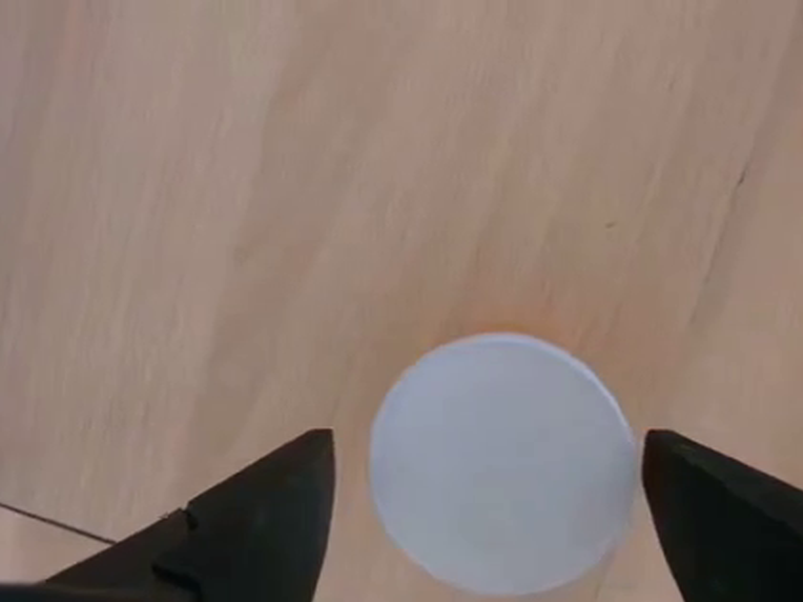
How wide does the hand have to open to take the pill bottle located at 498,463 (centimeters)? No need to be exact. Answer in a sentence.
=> It's about 4 cm across.
